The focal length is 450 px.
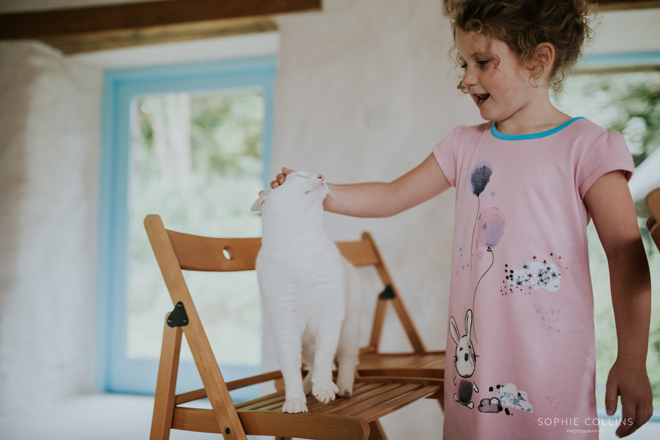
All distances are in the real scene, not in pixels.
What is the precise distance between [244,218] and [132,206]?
2.11 feet

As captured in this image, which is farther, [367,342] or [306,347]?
[367,342]

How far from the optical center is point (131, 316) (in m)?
2.36

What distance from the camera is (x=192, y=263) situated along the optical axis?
0.95 meters

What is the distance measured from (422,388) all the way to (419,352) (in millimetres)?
431

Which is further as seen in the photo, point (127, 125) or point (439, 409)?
point (127, 125)

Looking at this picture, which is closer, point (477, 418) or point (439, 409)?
point (477, 418)

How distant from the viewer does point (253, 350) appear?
2232 mm

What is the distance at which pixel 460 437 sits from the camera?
799 millimetres

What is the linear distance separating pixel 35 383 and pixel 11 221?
29.6 inches

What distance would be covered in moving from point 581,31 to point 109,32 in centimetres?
193

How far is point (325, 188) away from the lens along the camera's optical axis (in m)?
0.92

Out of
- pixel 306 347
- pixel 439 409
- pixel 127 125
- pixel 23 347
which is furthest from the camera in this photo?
pixel 127 125

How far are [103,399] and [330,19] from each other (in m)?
2.07

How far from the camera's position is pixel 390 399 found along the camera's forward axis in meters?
0.87

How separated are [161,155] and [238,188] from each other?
481 mm

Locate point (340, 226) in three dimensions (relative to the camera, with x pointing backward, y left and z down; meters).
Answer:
(-1.83, -0.04, 0.03)

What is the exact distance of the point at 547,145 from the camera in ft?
2.59

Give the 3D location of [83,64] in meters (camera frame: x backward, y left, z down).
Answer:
(-2.31, 1.28, -0.80)

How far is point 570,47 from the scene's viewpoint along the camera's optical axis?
0.83 meters

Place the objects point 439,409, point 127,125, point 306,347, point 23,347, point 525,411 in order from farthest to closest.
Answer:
1. point 127,125
2. point 23,347
3. point 439,409
4. point 306,347
5. point 525,411

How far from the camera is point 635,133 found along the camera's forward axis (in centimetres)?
186

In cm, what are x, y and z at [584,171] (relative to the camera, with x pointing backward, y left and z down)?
(-75, -43, -8)
